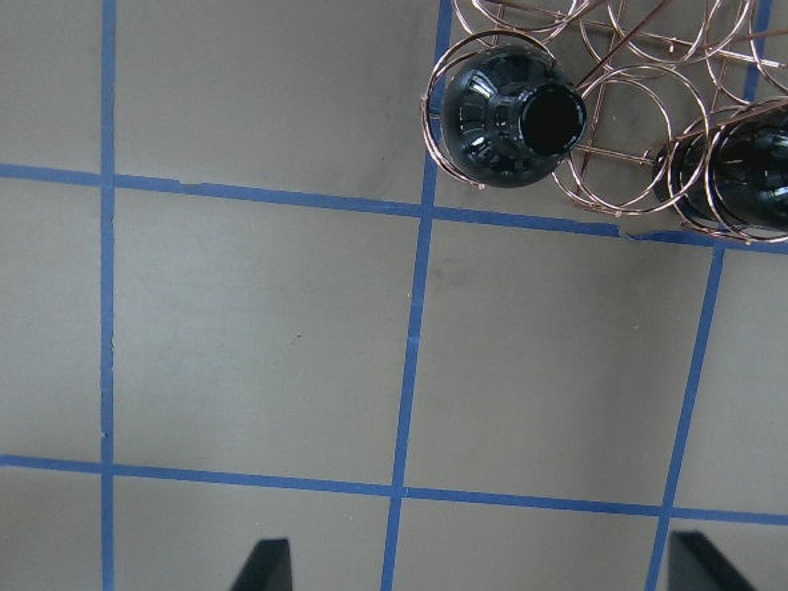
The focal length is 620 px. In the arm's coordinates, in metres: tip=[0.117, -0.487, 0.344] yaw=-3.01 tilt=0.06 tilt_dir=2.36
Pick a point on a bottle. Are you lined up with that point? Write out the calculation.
Bottle: pixel (514, 116)
Where the gripper would land: (430, 325)
Error right in the picture: about 0.026 m
Error up in the picture: about 0.121 m
Picture right, in the arm's axes = (cos(yaw), sin(yaw)) = (cos(-3.01), sin(-3.01)) = (-0.991, -0.131)
Picture up, in the arm's axes = (-sin(yaw), cos(yaw)) = (0.131, -0.991)
Move = error right * picture right + error up * picture up = 0.026 * (-0.991, -0.131) + 0.121 * (0.131, -0.991) = (-0.010, -0.123) m
Target = tip + move = (0.117, -0.487) + (-0.010, -0.123) = (0.107, -0.610) m
Distance to move = sqrt((-0.010)^2 + (-0.123)^2) = 0.123 m
Lined up (within 0.02 m)? 0.123 >= 0.02, so no
